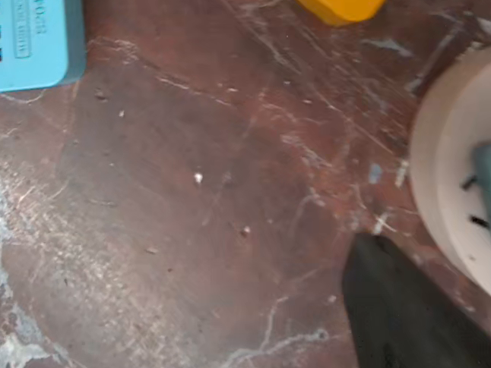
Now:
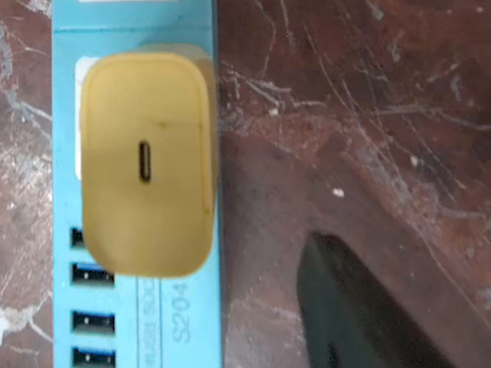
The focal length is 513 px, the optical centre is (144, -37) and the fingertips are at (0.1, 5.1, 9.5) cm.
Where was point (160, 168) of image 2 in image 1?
out of view
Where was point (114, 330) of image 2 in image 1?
out of view
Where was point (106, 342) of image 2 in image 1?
out of view
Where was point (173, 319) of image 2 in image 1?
[36, 21]
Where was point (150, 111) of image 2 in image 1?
out of view
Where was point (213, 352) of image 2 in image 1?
[61, 36]
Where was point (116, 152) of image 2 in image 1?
out of view
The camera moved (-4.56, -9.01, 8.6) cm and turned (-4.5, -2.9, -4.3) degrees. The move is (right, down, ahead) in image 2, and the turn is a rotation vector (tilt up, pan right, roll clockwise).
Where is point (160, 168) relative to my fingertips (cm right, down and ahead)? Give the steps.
Match in image 1: out of view, so can't triangulate
Depth by eye ≈ 10.6 cm
Right of the camera ≈ 0.3 cm
Down from the camera ≈ 4.0 cm
From the fingertips = (right, down, depth) − fingertips = (0.3, 4.0, 10.6) − (0.1, 5.1, 9.5) = (0.2, -1.1, 1.1) cm
Between the fingers? maybe
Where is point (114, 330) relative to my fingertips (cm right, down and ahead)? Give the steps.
Match in image 1: out of view, so can't triangulate
Depth by eye ≈ 14.8 cm
Right of the camera ≈ -0.9 cm
Down from the camera ≈ 9.9 cm
From the fingertips = (right, down, depth) − fingertips = (-0.9, 9.9, 14.8) − (0.1, 5.1, 9.5) = (-1.0, 4.8, 5.3) cm
Between the fingers? no
